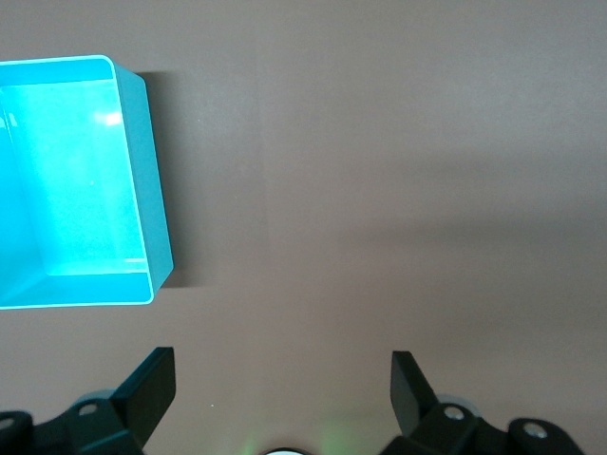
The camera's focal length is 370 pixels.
Point <565, 341> has a depth from the camera of 60.9 centimeters.
Point <107, 407> has a depth from the camera of 10.6 centimeters.
Point <233, 199> has a depth from the camera of 57.1 centimeters.
Point <186, 103> has a depth from the camera of 53.8 centimeters.
Point <147, 185> has a depth from the camera of 53.2 centimeters.
